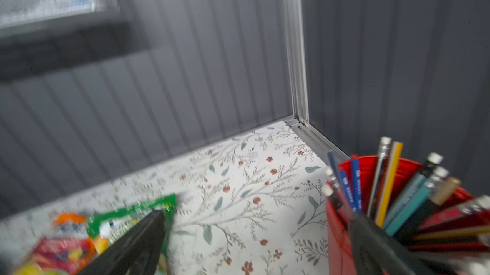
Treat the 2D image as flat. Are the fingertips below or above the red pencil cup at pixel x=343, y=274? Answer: In the 2D image, the fingertips are above the red pencil cup at pixel x=343, y=274.
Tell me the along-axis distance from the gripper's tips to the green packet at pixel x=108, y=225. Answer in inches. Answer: Looking down the gripper's axis, the fingertips are behind the green packet at pixel x=108, y=225 by 5.5 inches.
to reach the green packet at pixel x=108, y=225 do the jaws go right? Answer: no
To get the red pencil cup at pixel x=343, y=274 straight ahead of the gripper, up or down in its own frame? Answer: For pointing at the red pencil cup at pixel x=343, y=274, the required vertical shift in the end effector's frame is down.
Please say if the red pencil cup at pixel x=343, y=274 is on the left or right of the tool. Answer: The side of the gripper that the red pencil cup at pixel x=343, y=274 is on is the right.
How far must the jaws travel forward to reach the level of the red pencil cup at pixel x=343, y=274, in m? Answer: Measured along the approach axis, the fingertips are short of the red pencil cup at pixel x=343, y=274 by 0.020 meters.
